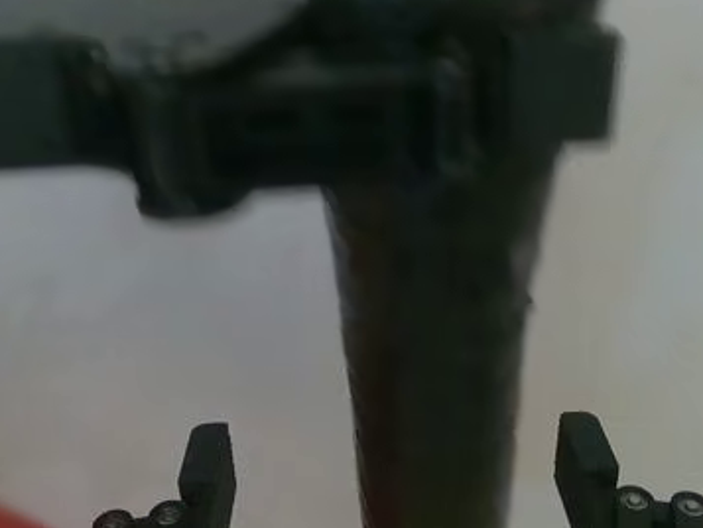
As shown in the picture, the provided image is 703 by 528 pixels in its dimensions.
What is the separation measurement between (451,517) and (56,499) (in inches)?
11.47

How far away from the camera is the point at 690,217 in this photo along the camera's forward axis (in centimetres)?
24.8

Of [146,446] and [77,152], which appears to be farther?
[146,446]

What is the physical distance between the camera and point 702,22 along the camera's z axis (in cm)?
22.9

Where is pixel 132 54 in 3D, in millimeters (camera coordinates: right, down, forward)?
(-32, -31, 113)

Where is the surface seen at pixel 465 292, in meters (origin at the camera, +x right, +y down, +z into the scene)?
(0.021, 0.005, 0.141)

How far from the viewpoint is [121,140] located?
12.5 centimetres

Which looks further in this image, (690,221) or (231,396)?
(231,396)

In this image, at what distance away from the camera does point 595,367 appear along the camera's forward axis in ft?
0.903

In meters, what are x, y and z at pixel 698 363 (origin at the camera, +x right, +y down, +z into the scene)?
(0.118, 0.034, 0.260)

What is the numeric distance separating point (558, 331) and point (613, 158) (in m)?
0.065

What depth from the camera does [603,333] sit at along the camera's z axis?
27.1 cm

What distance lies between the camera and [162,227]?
337mm

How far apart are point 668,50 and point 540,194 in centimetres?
13.4

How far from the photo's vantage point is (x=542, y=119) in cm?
11.3

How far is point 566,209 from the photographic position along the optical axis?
26.4 cm

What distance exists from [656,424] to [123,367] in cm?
23.8

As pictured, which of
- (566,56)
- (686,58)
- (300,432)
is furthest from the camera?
(300,432)

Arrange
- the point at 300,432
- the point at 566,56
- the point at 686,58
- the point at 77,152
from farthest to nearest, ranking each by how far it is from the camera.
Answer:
the point at 300,432 → the point at 686,58 → the point at 77,152 → the point at 566,56

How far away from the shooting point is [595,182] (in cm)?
25.7

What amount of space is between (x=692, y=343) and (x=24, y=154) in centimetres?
21.8

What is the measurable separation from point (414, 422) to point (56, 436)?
28.8 cm

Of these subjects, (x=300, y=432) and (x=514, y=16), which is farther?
(x=300, y=432)
